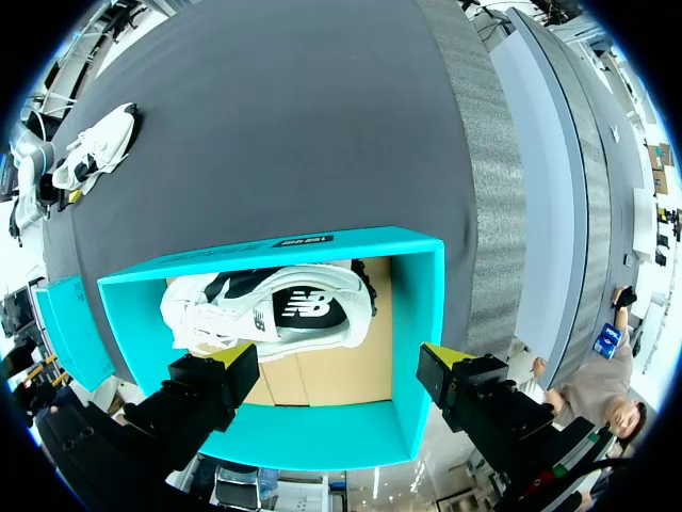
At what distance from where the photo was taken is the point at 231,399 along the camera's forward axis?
0.072m

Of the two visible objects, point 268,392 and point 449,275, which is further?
point 268,392

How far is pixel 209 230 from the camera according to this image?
0.913ft

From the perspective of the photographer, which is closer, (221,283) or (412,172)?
(221,283)

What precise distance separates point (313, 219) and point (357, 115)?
152 mm

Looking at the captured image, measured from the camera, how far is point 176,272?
0.149m

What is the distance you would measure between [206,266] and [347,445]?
0.307m

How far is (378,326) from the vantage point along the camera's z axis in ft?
1.001

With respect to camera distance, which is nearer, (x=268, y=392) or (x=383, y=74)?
(x=383, y=74)

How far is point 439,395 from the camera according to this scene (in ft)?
0.245

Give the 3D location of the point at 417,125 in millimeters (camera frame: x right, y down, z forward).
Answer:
(106, -185, 254)

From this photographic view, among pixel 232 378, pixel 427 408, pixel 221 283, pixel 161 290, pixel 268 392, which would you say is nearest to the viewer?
pixel 232 378

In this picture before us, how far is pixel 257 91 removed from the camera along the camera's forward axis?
238 mm

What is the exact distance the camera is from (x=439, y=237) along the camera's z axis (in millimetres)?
285

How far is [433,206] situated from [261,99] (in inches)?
11.09

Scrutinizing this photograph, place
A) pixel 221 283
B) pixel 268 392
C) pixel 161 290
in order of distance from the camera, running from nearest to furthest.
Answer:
1. pixel 221 283
2. pixel 161 290
3. pixel 268 392

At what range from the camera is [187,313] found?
0.684 ft

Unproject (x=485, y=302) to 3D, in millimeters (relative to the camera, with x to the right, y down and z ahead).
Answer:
(241, 68, 311)

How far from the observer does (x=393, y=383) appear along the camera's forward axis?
31.9 centimetres

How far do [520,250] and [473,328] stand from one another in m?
0.159

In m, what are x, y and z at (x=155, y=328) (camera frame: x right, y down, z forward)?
(-0.280, 0.101, 0.245)

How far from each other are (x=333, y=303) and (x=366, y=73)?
317 mm

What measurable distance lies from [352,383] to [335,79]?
1.502 feet
